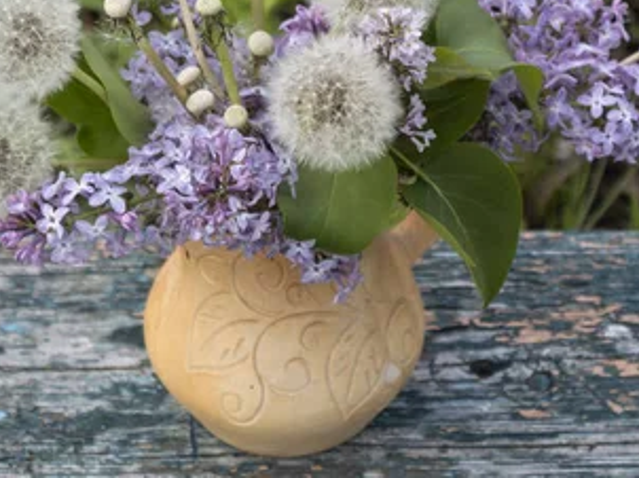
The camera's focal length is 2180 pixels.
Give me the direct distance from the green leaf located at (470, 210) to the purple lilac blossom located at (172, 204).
10.5 centimetres

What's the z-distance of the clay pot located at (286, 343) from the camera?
78.2 centimetres

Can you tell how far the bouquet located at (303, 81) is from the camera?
68.6 centimetres

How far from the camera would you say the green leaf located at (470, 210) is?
73.7 centimetres

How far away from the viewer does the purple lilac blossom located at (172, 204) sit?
69.9 centimetres

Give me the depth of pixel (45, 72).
71.1 centimetres

